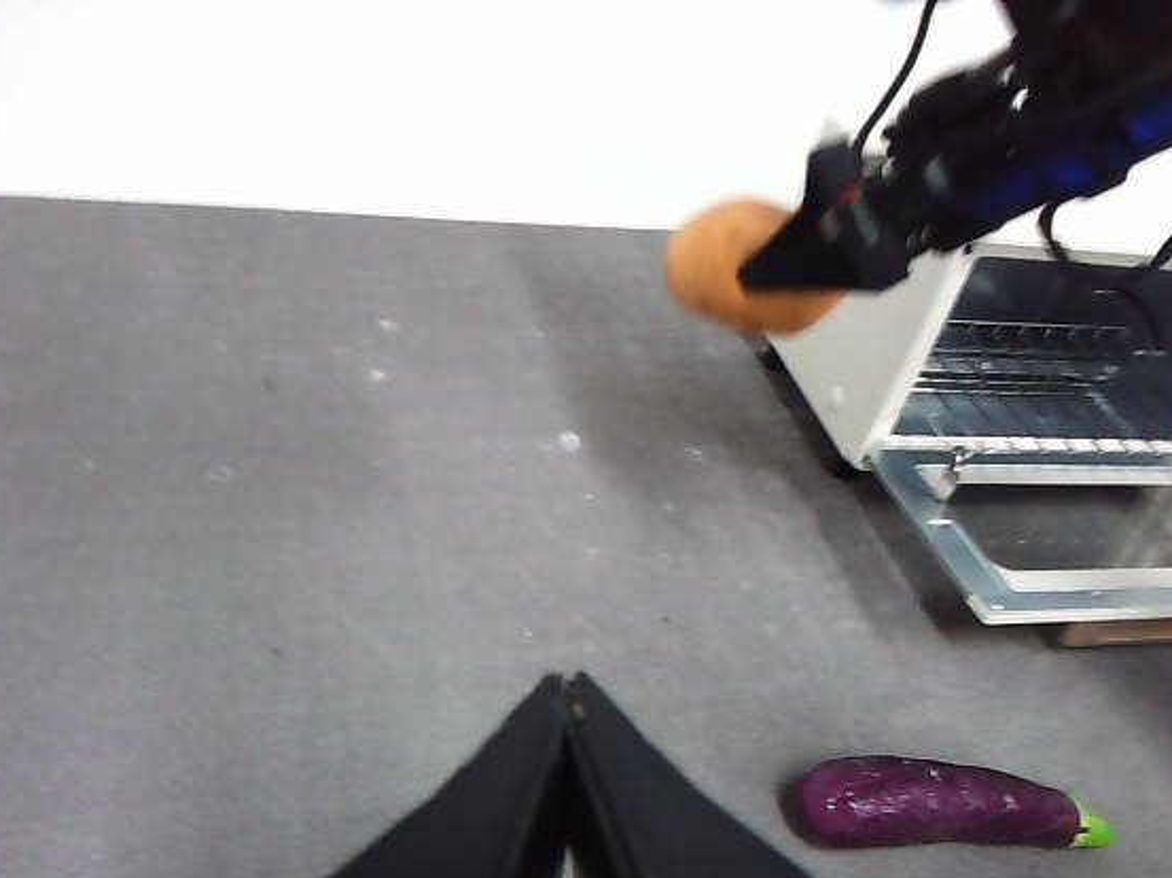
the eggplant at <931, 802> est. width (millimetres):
38
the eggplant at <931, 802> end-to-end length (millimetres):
145
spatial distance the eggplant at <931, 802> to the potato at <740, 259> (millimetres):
278
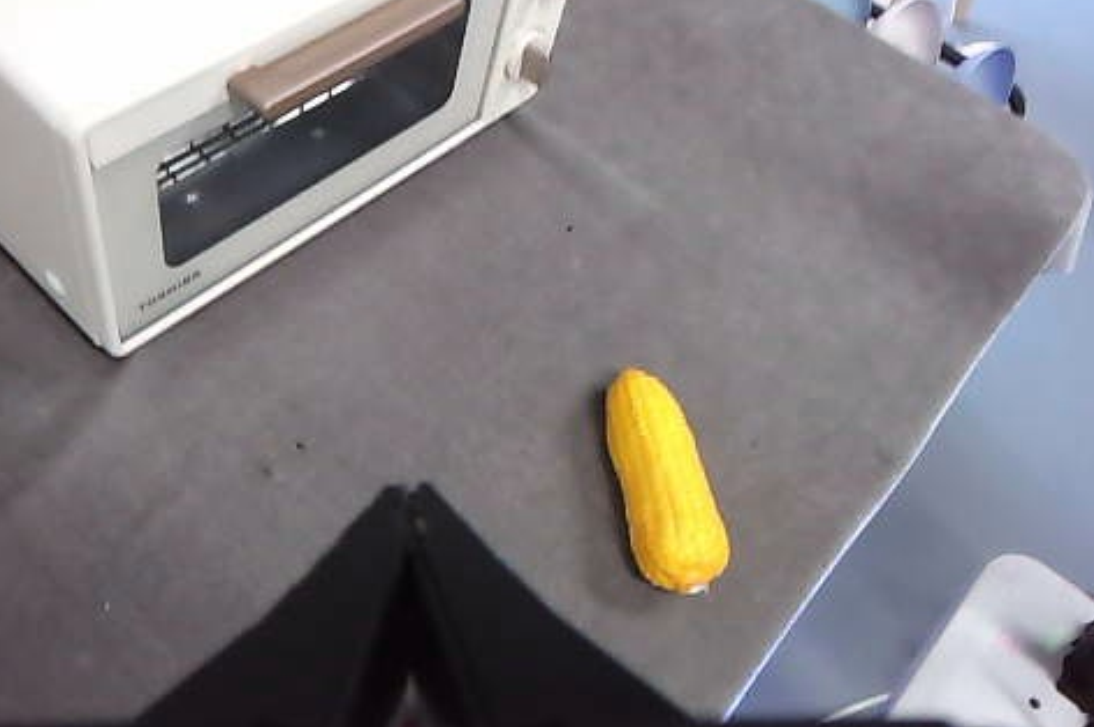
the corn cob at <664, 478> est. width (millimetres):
48
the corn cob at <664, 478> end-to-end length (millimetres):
131
